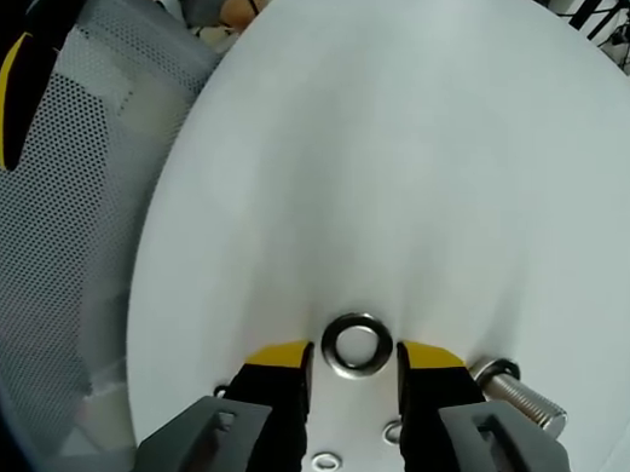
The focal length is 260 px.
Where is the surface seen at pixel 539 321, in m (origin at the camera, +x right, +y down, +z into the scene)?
(0.134, 0.054, 0.104)

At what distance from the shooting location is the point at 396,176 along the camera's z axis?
0.13 m

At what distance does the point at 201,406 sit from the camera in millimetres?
62

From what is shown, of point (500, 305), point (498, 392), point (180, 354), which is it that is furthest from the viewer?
point (180, 354)

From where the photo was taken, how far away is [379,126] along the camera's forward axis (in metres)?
0.13

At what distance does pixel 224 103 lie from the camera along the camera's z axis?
0.490 ft

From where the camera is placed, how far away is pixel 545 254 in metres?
0.11

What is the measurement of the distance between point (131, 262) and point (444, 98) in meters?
0.24

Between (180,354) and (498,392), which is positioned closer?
(498,392)

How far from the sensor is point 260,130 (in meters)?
0.14

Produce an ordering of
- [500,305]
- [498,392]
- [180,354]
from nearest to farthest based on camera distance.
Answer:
[498,392]
[500,305]
[180,354]

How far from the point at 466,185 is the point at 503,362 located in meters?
0.10

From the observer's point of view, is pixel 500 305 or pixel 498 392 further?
pixel 500 305

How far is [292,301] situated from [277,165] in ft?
0.24

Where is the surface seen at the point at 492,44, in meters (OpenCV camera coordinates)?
(0.141, -0.161, 0.128)

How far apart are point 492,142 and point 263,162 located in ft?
0.45

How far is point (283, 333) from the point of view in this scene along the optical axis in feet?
0.41

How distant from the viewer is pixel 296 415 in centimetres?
7.3

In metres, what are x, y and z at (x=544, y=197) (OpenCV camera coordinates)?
(0.143, -0.024, 0.112)

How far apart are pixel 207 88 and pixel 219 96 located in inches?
0.65

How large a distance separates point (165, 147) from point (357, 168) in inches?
5.37

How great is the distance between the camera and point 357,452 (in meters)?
0.11

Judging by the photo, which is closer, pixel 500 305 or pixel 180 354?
pixel 500 305
